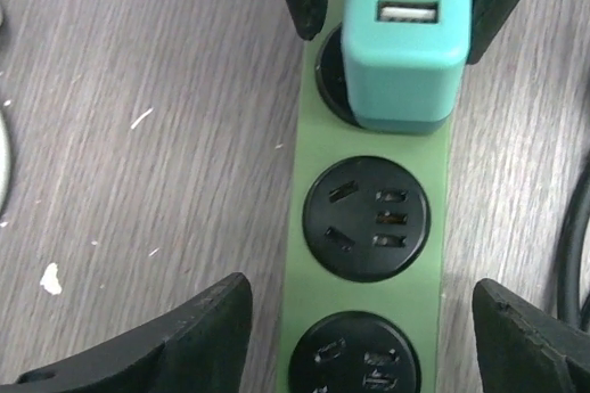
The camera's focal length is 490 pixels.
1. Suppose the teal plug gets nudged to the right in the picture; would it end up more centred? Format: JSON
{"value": "no"}
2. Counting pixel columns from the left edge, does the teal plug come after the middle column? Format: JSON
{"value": "yes"}
